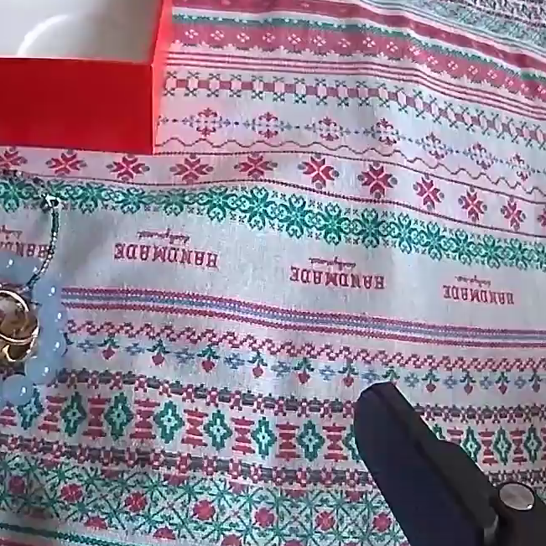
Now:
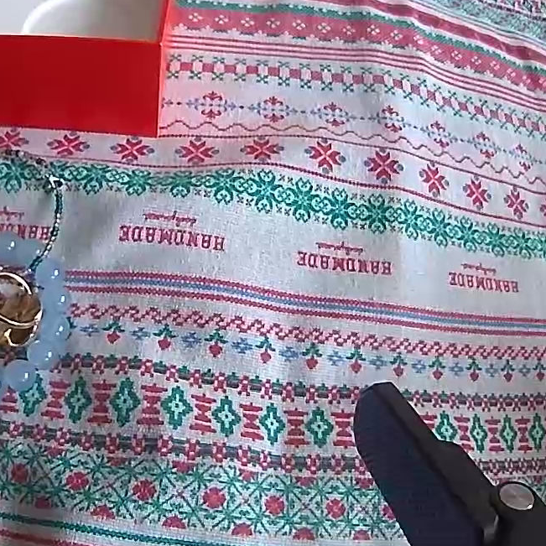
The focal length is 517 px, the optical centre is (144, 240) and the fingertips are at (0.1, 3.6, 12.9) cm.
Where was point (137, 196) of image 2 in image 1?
[131, 214]
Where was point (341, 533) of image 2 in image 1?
[331, 545]
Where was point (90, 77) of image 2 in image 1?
[85, 97]
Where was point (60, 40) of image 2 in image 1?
[56, 61]
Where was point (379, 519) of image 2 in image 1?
[369, 532]
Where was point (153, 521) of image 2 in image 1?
[145, 532]
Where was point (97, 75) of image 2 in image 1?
[93, 94]
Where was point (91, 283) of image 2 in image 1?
[87, 300]
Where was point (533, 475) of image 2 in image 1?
[528, 487]
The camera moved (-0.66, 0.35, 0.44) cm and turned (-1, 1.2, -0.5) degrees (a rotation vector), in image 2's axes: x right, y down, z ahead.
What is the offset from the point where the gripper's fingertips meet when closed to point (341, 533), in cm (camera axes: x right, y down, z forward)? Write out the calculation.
Match in image 1: (331, 545)
Lens distortion: large, but it has little effect on this depth
Without the rotation = (331, 545) rotated by (1, -1.2, 0.5) degrees = (314, 532)
Shift in x = 314 − 341 = -27 px
Pixels from centre = 314 − 144 = 170 px
Depth = (focal length × move right − pixels from centre × move ahead) / shift = (517 × (-0.66) − 170 × 0.44) / (-27) = (-341.22 − 74.8) / (-27) = -416.02 / (-27) = 15.4 cm
Right of the camera ≈ 7.1 cm
Down from the camera ≈ 10.5 cm
Offset = (right, down, depth) − fingertips = (7.1, 10.5, 15.4) − (0.1, 3.6, 12.9) = (7.0, 6.9, 2.5) cm
Between the fingers? no
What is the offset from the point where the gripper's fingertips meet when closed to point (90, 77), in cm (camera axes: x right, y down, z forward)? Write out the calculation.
Match in image 1: (85, 97)
Lens distortion: small
Without the rotation = (85, 97) rotated by (1, -1.2, 0.5) degrees = (75, 86)
Shift in x = 75 − 90 = -15 px
Pixels from centre = 75 − 144 = -69 px
Depth = (focal length × move right − pixels from centre × move ahead) / shift = (517 × (-0.66) − (-69) × 0.44) / (-15) = (-341.22 − (-30.36)) / (-15) = -310.86 / (-15) = 20.7 cm
Right of the camera ≈ -2.2 cm
Down from the camera ≈ -6.8 cm
Offset = (right, down, depth) − fingertips = (-2.2, -6.8, 20.7) − (0.1, 3.6, 12.9) = (-2.3, -10.4, 7.8) cm
Between the fingers? no
